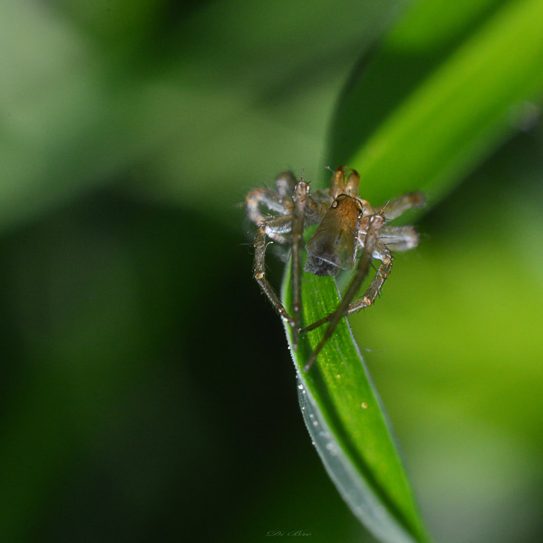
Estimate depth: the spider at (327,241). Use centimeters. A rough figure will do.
roughly 5 centimeters
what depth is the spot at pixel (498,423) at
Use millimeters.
roughly 60 millimeters
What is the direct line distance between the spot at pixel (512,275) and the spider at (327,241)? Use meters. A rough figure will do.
roughly 0.02 meters
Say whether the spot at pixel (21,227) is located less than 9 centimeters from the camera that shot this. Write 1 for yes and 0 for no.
1
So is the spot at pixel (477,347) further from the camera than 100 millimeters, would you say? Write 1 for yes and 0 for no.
0
